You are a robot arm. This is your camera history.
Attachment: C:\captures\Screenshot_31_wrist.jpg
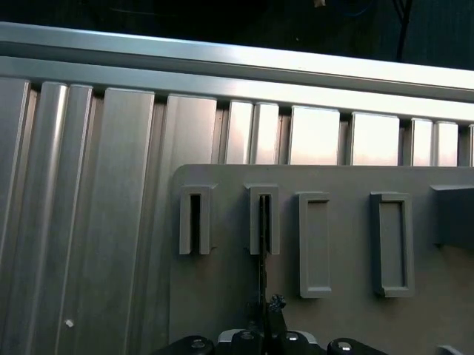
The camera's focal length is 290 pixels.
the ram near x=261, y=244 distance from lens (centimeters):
15
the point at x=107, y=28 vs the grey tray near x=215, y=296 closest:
grey tray near x=215, y=296
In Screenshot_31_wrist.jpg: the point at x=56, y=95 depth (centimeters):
18
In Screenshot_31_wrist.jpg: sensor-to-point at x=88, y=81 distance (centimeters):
18
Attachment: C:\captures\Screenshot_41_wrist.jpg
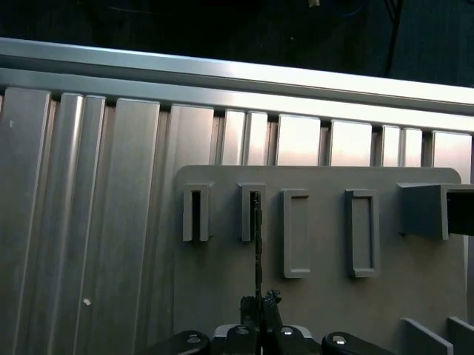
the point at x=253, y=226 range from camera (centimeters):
20
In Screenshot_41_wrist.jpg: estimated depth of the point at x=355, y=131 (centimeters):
22
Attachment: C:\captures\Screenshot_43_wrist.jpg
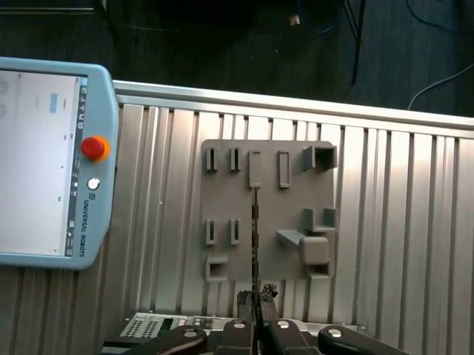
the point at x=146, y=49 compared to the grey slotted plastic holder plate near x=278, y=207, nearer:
grey slotted plastic holder plate near x=278, y=207
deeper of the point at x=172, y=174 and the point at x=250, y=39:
point at x=250, y=39
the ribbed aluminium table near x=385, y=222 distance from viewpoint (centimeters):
47
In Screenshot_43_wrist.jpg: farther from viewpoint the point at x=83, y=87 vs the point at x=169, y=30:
point at x=169, y=30
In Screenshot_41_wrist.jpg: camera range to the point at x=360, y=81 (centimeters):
22
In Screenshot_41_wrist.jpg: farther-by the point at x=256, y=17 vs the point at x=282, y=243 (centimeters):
85
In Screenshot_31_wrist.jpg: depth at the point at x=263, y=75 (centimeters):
19
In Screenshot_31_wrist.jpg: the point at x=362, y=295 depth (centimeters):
18
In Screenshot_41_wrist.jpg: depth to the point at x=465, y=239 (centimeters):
22
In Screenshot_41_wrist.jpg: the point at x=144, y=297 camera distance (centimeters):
20
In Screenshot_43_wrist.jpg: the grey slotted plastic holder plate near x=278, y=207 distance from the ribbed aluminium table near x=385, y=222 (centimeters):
18
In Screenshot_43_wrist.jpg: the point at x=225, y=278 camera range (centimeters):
41
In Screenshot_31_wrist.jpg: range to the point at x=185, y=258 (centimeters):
17
